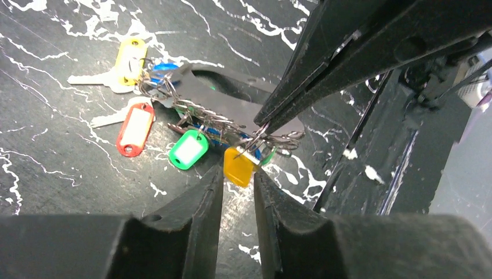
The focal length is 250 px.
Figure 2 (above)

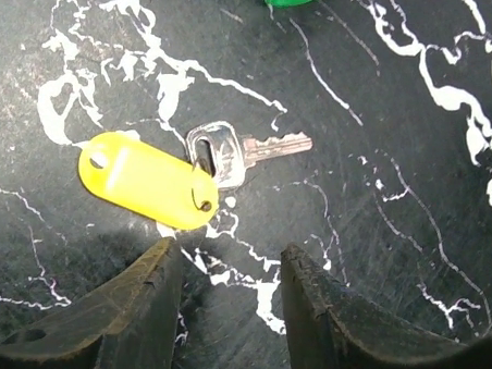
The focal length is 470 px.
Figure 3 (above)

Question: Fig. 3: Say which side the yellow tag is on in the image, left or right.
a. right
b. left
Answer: b. left

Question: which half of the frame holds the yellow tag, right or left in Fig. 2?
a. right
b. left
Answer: b. left

